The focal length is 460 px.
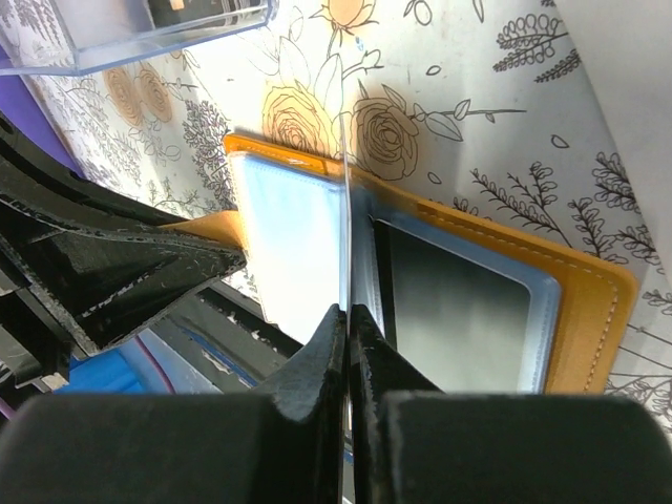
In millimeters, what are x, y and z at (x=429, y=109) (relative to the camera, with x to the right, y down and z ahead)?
(25, -38, 121)

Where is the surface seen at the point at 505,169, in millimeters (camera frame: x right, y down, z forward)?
(43, -21, 114)

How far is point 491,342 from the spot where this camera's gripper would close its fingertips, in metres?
0.045

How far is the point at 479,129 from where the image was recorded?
114 millimetres

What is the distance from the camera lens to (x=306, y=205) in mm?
171

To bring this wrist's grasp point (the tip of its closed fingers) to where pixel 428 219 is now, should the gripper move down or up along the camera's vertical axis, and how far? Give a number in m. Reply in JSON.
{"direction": "up", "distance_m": 0.030}

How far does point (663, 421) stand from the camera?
0.376 feet

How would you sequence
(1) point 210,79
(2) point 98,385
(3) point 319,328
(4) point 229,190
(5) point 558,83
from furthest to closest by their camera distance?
(2) point 98,385 > (4) point 229,190 > (1) point 210,79 > (3) point 319,328 > (5) point 558,83

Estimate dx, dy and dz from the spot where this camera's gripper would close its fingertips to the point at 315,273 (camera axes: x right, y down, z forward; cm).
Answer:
(-1.3, -1.1, 3.7)

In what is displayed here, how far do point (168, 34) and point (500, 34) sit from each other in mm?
84

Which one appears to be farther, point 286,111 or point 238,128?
point 238,128

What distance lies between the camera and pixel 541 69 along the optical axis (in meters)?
0.096

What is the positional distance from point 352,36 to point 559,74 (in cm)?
5.9

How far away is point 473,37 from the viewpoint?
0.339 feet

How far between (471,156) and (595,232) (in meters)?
0.036

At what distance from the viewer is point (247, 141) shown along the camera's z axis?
7.32 inches

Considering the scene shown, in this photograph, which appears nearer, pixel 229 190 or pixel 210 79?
pixel 210 79

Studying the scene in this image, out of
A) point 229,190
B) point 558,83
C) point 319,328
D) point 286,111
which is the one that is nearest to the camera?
point 558,83

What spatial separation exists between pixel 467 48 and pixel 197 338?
34.1cm

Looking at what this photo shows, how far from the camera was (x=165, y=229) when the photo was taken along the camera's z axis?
8.23 inches

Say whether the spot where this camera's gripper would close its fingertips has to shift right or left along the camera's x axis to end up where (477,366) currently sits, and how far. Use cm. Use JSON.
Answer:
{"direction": "right", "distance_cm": 4.1}

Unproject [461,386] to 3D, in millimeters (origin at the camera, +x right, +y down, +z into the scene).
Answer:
(43, 46, 154)

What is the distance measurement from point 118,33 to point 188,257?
11.9 cm

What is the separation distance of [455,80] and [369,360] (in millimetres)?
71

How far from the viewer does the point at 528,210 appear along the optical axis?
11.4 cm

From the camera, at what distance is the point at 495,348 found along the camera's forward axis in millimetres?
135

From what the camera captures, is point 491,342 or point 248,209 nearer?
point 491,342
